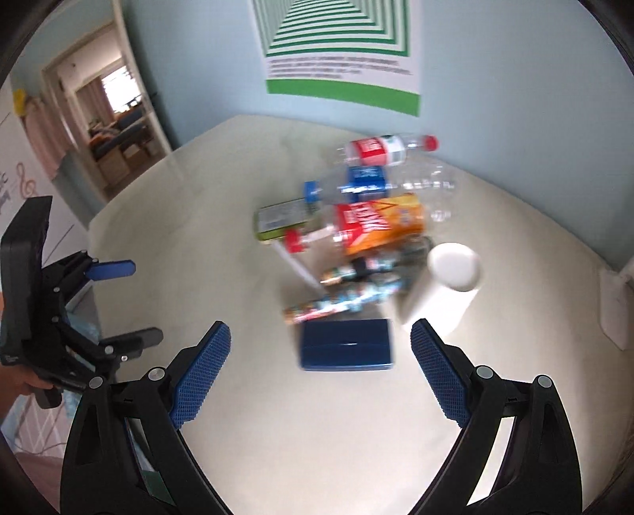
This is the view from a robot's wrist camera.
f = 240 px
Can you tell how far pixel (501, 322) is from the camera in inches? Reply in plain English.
I'd say 8.8 inches.
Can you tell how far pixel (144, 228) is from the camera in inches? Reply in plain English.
I'd say 16.5 inches.
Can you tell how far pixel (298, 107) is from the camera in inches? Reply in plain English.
I'd say 23.8 inches.
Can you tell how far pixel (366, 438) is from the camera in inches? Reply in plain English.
I'd say 7.1 inches.
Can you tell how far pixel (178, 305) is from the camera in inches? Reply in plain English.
I'd say 11.6 inches.
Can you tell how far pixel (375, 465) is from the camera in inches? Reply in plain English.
I'd say 6.3 inches.
